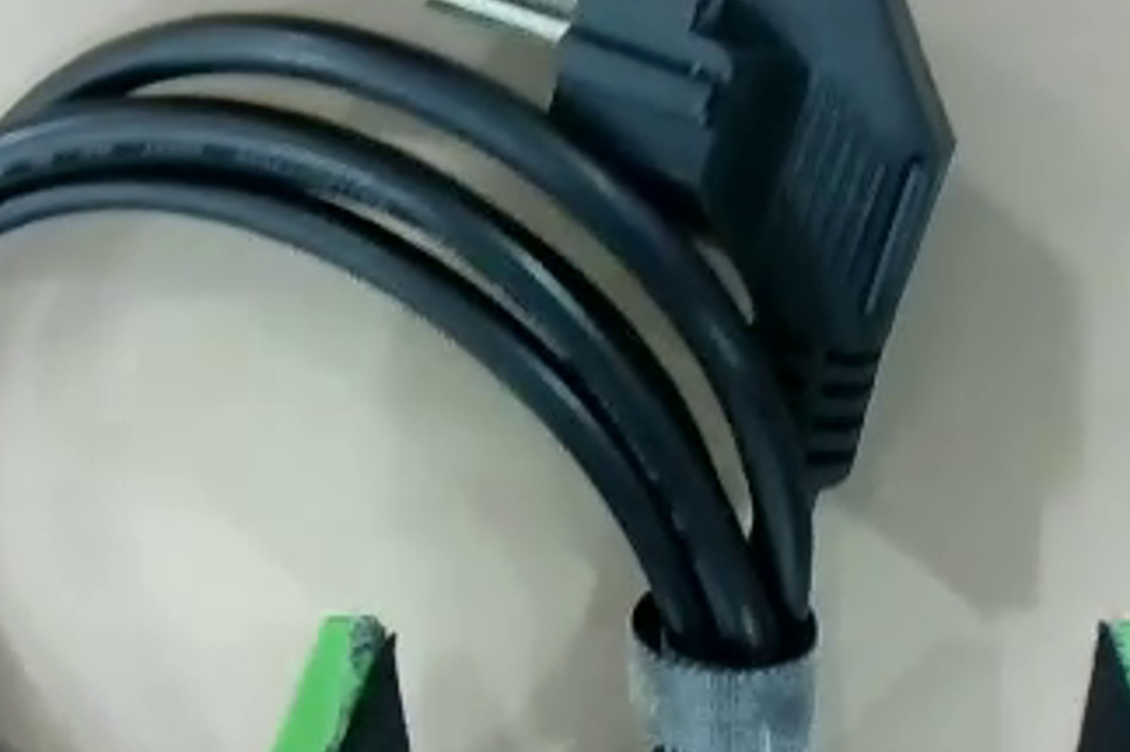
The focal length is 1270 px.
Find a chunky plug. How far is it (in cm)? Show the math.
Position in the image: (739, 50)
Opposite edges: (664, 206), (909, 13)
Size in the image = sqrt((909 - 664)^2 + (206 - 13)^2) = 312 px
Real size: about 3.1 cm
Distance from the camera = focal length * real size / size in the image = 1270 * 3.1 / 312 = 12.6 cm
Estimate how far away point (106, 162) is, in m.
0.130
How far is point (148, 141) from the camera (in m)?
0.128
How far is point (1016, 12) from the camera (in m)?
0.144
